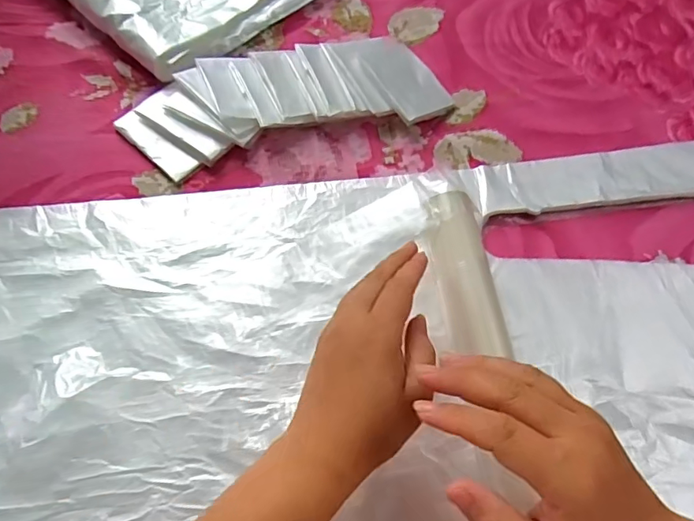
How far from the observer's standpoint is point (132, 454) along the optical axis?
1.095 feet

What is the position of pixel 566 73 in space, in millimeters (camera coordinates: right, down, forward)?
(215, -183, 491)

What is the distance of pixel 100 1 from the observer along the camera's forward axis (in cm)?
45.8

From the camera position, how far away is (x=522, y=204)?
423 millimetres

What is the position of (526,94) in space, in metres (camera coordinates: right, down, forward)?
(0.171, -0.158, 0.479)

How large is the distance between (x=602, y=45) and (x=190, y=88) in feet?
1.33

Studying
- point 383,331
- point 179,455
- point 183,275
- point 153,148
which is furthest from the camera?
point 153,148

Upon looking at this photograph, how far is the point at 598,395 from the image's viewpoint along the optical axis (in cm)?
35.9

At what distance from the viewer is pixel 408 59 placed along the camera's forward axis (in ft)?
1.57

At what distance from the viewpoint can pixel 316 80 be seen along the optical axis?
45.3 cm

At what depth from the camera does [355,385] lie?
0.27 meters

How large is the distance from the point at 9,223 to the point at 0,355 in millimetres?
106

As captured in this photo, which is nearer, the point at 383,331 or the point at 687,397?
the point at 383,331

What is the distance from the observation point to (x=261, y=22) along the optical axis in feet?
1.61

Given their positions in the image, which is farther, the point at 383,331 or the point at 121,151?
the point at 121,151

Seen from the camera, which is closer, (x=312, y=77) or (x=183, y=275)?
(x=183, y=275)

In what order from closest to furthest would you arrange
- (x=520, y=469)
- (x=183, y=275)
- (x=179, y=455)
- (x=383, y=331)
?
(x=520, y=469)
(x=383, y=331)
(x=179, y=455)
(x=183, y=275)

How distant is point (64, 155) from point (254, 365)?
25.2cm

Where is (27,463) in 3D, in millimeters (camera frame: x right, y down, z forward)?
(-201, 128, 324)

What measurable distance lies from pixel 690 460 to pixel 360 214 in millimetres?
288

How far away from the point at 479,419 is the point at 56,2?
538mm

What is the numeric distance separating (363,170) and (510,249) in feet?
0.46

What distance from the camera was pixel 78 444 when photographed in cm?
33.3
